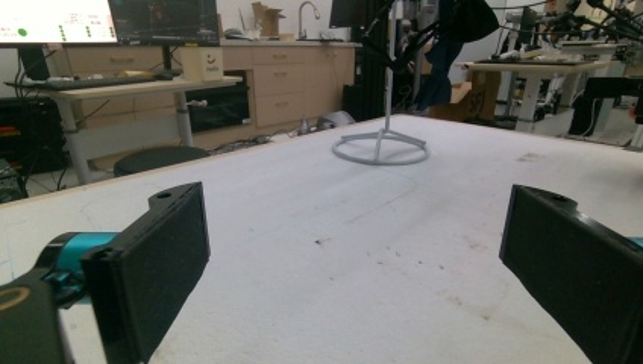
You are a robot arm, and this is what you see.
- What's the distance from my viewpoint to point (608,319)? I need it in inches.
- 2.4 inches
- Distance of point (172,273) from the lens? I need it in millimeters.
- 69 millimeters
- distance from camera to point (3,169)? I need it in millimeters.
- 1301 millimeters
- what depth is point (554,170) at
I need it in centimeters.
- 39.7 centimeters
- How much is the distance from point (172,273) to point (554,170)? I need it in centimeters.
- 45.6 centimeters
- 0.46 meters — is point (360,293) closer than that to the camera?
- Yes
